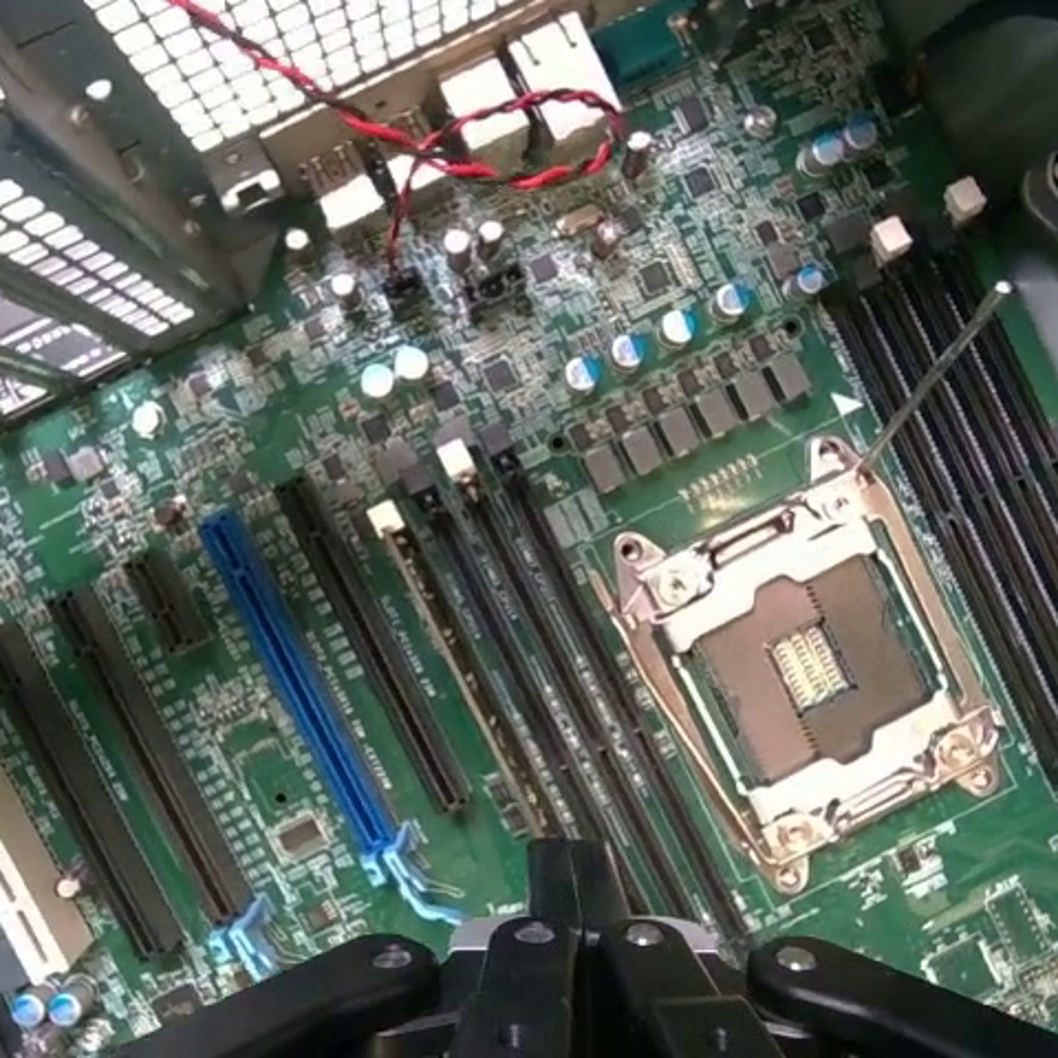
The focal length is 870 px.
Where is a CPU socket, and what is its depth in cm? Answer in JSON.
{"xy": [799, 649], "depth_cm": 22.3}
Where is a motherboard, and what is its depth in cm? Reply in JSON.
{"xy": [402, 583], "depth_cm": 22.0}
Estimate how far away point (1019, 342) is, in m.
0.224
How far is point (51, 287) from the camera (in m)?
0.156
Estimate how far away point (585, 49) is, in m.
0.188
